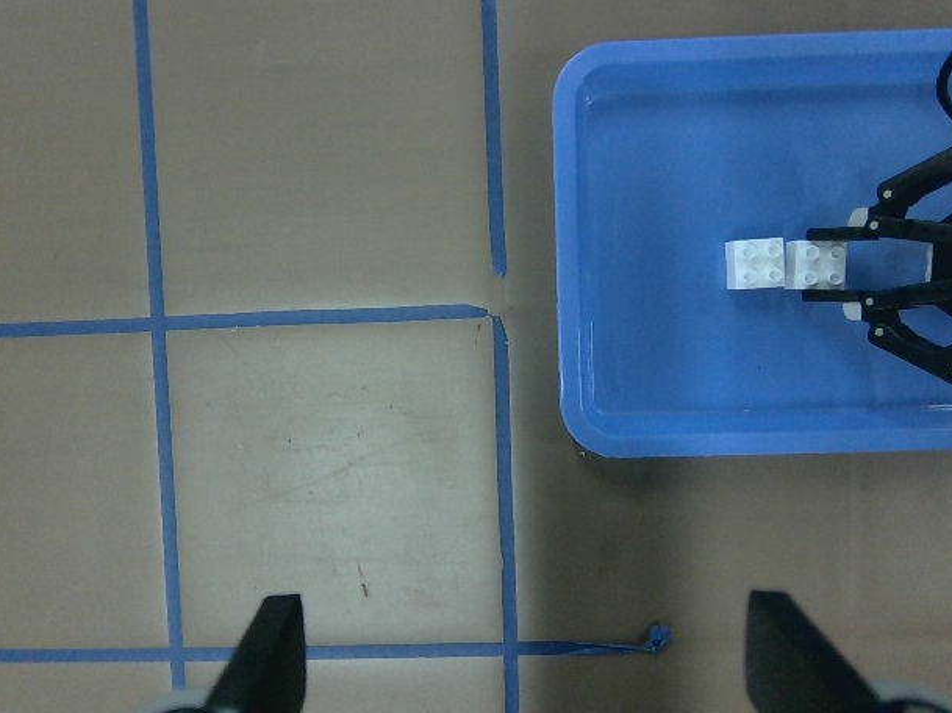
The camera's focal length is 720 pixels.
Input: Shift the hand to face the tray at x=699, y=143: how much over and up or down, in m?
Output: right: 0.140 and up: 0.155
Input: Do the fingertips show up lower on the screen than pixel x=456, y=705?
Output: no
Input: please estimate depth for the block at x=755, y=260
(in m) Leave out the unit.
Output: 0.471
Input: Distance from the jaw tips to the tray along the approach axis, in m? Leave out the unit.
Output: 0.345
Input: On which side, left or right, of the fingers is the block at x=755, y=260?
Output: right
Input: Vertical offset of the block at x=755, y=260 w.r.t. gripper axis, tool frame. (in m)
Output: up: 0.076
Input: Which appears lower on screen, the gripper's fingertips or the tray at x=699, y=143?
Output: the gripper's fingertips
